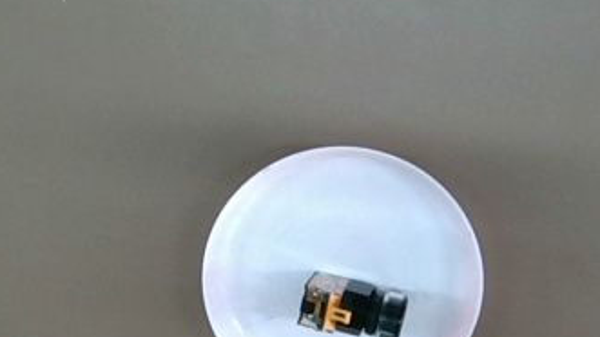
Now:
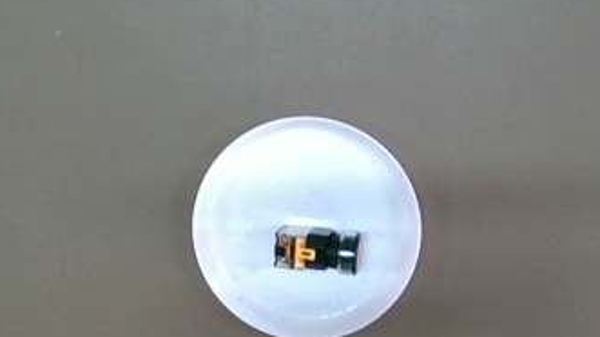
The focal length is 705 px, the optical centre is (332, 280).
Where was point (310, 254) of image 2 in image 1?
[345, 316]
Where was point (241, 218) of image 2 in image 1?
[263, 256]
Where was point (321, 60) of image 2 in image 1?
[389, 79]
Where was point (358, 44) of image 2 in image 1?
[437, 65]
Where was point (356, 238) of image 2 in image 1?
[402, 302]
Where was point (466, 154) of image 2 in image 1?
[548, 216]
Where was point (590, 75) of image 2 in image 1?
out of view
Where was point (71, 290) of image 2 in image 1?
[45, 312]
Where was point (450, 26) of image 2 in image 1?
[555, 58]
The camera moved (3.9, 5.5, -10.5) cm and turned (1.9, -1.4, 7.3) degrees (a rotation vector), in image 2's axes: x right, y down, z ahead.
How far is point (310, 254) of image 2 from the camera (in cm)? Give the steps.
Match in image 1: (345, 316)
Lens distortion: small
Without the rotation = (345, 316) rotated by (-1.9, 1.4, -7.3) degrees = (368, 336)
Parallax in y = 336 - 254 = 82 px
Pixels from centre = 336 - 280 = 56 px
Depth = (focal length * move down - pixels from centre * move ahead) / parallax = (705 * 5.5 - 56 * (-10.5)) / 82 = (3877.5 - (-588)) / 82 = 4465.5 / 82 = 54.5 cm
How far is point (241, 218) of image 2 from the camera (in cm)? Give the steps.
Match in image 1: (263, 256)
Lens distortion: small
Without the rotation = (263, 256) rotated by (-1.9, 1.4, -7.3) degrees = (279, 287)
Parallax in y = 287 - 218 = 69 px
Pixels from centre = 287 - 280 = 7 px
Depth = (focal length * move down - pixels from centre * move ahead) / parallax = (705 * 5.5 - 7 * (-10.5)) / 69 = (3877.5 - (-73.5)) / 69 = 3951 / 69 = 57.3 cm
